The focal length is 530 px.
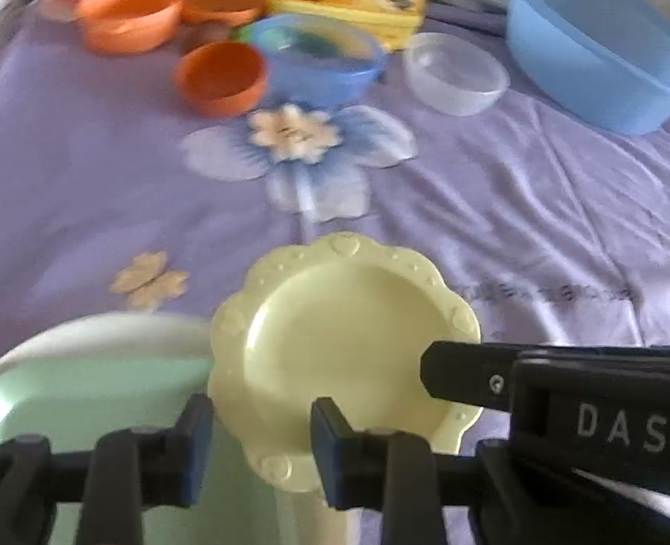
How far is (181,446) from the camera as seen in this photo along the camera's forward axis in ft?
0.337

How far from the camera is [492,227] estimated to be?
0.358 meters

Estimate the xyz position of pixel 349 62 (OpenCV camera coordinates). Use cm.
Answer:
(1.7, -18.3, 43.6)

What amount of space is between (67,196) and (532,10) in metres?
0.443

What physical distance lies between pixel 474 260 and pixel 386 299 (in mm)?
159

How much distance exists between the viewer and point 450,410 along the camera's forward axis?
17.4 centimetres

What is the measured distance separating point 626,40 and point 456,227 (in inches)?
17.99

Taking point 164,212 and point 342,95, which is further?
point 342,95

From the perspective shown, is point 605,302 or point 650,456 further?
point 605,302

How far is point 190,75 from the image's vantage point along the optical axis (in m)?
0.360

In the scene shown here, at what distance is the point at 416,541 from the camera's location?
0.219 feet

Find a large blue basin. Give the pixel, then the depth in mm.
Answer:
[609,37], 577 mm

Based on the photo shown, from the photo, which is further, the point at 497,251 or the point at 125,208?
the point at 497,251

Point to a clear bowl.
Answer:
(456, 73)

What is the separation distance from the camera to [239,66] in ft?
1.215

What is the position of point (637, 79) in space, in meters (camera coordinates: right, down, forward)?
(0.280, -0.172, 0.399)

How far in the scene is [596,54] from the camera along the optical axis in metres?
0.401

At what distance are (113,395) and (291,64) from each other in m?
0.262

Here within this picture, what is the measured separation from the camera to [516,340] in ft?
0.984

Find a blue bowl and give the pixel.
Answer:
[317,56]
